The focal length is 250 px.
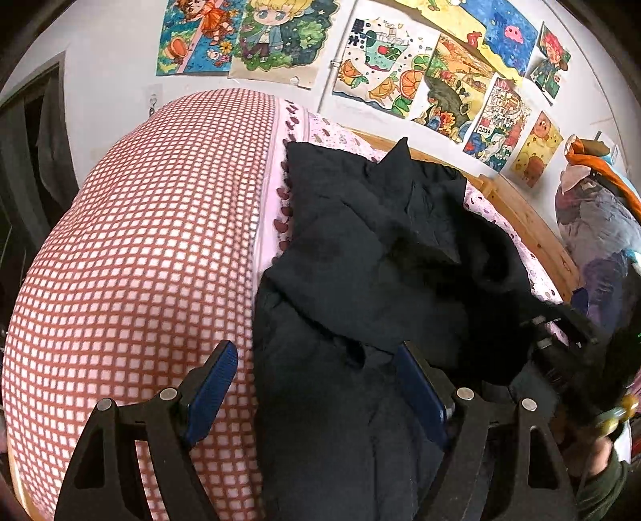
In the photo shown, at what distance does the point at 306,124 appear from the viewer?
1.251 feet

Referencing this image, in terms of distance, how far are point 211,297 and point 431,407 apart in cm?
15.5

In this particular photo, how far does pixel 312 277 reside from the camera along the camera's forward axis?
0.220m

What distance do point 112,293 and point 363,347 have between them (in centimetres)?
19.4

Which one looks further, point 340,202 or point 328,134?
point 328,134

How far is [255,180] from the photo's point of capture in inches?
10.29

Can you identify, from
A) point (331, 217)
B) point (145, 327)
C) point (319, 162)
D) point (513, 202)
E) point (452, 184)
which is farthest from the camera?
point (513, 202)

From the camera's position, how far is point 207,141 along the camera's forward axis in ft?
0.776

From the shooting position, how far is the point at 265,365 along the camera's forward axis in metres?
0.161

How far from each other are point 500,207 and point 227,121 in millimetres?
950

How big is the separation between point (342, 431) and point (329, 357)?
6.0 cm

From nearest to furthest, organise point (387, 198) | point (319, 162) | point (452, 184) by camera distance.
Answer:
point (319, 162) → point (387, 198) → point (452, 184)

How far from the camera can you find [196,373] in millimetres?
84

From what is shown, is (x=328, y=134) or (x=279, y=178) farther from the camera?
(x=328, y=134)

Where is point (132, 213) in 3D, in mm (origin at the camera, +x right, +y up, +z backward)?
(-154, 55, -160)

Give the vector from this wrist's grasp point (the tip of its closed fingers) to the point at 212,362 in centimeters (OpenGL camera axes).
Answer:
(-4.3, 0.0, 3.9)

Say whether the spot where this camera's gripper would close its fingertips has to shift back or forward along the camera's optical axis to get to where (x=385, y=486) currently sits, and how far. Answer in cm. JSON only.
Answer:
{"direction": "back", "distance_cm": 2.2}

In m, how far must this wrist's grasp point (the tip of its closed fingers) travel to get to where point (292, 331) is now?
0.059

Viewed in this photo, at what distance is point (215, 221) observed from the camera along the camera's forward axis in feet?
0.653

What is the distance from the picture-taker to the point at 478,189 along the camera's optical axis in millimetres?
789

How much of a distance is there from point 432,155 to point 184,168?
2.778 ft

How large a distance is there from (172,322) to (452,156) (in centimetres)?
98.4

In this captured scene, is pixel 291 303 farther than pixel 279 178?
No

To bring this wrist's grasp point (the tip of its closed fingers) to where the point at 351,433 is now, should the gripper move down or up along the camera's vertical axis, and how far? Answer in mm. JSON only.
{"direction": "down", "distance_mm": 63}

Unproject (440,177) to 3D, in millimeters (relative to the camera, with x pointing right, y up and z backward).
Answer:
(254, 209, -434)

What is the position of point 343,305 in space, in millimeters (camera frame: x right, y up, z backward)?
(23, -23, -213)

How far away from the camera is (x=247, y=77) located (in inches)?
20.37
